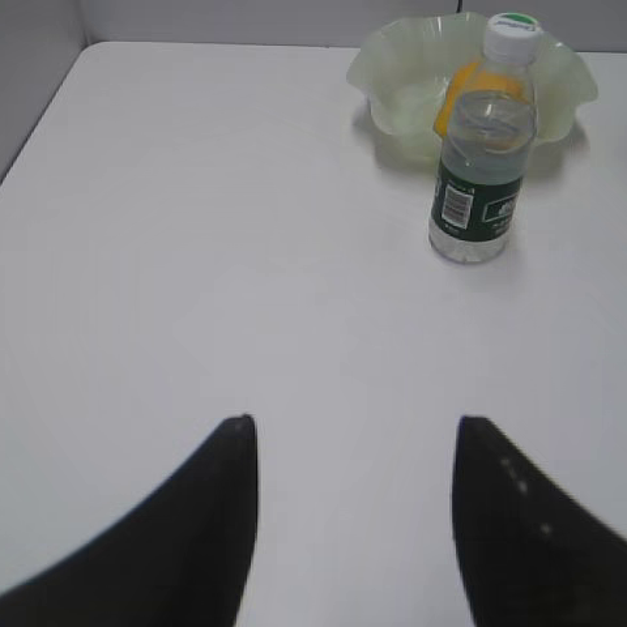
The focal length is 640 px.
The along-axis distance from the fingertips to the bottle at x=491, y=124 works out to 31.0 cm.
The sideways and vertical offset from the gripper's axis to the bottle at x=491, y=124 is 8.9 cm to the right and 2.9 cm up.
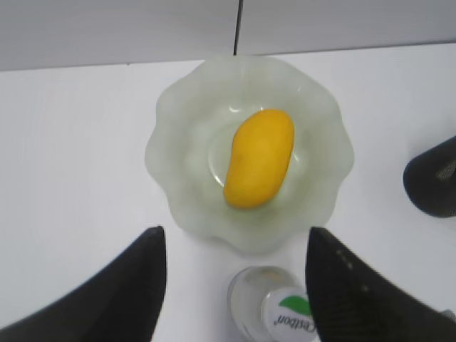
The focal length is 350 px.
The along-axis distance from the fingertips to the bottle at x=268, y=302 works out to 6.5 cm.
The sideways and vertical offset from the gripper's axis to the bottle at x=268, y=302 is 2.1 cm to the right and 7.8 cm down.
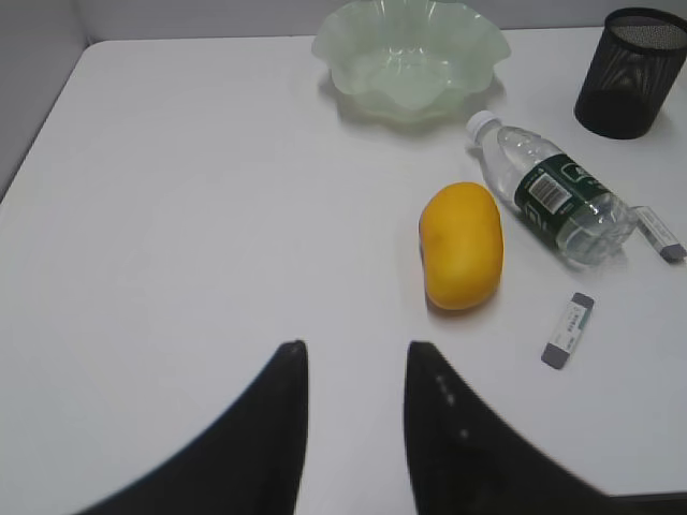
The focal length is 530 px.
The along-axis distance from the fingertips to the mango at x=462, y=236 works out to 26.9 cm.
